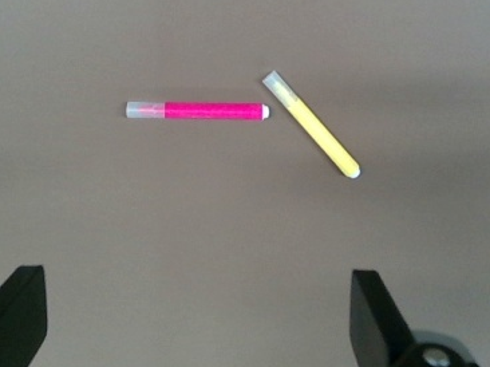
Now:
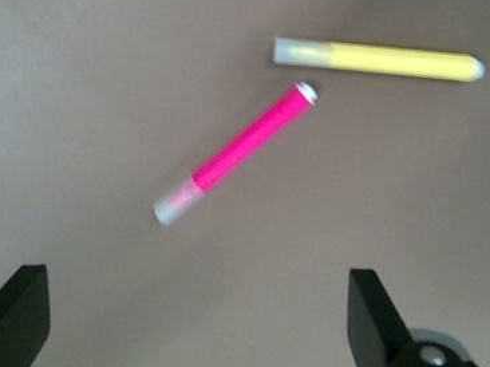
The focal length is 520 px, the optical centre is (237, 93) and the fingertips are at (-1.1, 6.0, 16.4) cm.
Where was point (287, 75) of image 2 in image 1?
[262, 94]
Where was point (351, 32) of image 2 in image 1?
[312, 101]
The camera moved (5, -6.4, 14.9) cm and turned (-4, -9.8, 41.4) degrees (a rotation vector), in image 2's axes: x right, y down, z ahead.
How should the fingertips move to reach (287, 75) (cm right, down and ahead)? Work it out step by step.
Same point in image 1: (262, 94)
Lens distortion: small
Without the rotation = (262, 94) rotated by (4, 9.8, -41.4) degrees = (327, 12)
Disparity in y = 12 - 75 = -63 px
Pixels from centre = 12 - 93 = -81 px
Depth = (focal length × move down - pixels from centre × move ahead) / disparity = (520 × (-6.4) - (-81) × 14.9) / (-63) = (-3328 - (-1206.9)) / (-63) = -2121.1 / (-63) = 33.7 cm
Right of the camera = (x - centre x) × depth / focal length = (287 - 237) × 33.7 / 520 = 3.2 cm
Down from the camera = (y - centre y) × depth / focal length = (75 - 93) × 33.7 / 520 = -1.2 cm
Offset = (right, down, depth) - fingertips = (3.2, -1.2, 33.7) - (-1.1, 6.0, 16.4) = (4.3, -7.2, 17.3) cm
Between the fingers? no
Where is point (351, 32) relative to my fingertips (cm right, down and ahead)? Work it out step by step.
Same point in image 1: (312, 101)
Lens distortion: small
Without the rotation = (312, 101) rotated by (4, 9.8, -41.4) degrees = (372, -18)
Disparity in y = -18 - 32 = -50 px
Pixels from centre = -18 - 93 = -111 px
Depth = (focal length × move down - pixels from centre × move ahead) / disparity = (520 × (-6.4) - (-111) × 14.9) / (-50) = (-3328 - (-1653.9)) / (-50) = -1674.1 / (-50) = 33.5 cm
Right of the camera = (x - centre x) × depth / focal length = (351 - 237) × 33.5 / 520 = 7.3 cm
Down from the camera = (y - centre y) × depth / focal length = (32 - 93) × 33.5 / 520 = -3.9 cm
Offset = (right, down, depth) - fingertips = (7.3, -3.9, 33.5) - (-1.1, 6.0, 16.4) = (8.4, -9.9, 17.1) cm
Between the fingers? no
